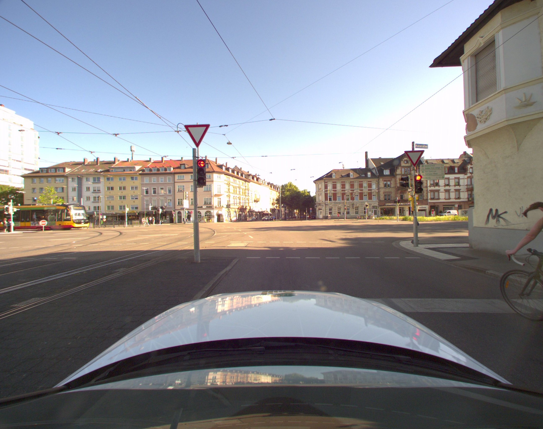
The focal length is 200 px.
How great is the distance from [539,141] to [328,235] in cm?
953

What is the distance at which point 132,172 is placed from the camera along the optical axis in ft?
191

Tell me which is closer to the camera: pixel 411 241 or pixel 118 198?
pixel 411 241

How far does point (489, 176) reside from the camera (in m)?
6.98

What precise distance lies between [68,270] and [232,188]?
6073 centimetres

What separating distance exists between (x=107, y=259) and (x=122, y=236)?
430 inches

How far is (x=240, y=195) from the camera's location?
7013cm

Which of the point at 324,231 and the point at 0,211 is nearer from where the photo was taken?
the point at 324,231

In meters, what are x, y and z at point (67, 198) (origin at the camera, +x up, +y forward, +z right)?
(4.22, 58.60, -59.83)

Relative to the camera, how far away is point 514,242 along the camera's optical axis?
284 centimetres

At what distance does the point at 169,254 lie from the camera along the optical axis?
25.7 feet

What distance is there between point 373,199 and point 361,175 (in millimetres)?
7704

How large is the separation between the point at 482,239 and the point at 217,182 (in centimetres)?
5737

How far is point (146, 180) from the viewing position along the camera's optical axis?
5872 cm

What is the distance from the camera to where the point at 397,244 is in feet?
32.3

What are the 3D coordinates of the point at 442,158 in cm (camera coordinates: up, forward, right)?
(1583, 5989, 4923)

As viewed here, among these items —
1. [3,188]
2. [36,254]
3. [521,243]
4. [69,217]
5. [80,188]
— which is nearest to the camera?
[521,243]

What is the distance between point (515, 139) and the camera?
6.09 metres

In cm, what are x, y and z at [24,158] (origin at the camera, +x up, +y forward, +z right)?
(2115, 7888, -9752)

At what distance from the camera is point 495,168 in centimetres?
678

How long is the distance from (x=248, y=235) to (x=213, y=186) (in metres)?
47.3

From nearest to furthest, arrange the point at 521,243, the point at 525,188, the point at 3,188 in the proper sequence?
1. the point at 521,243
2. the point at 525,188
3. the point at 3,188

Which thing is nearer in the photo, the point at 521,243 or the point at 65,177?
the point at 521,243
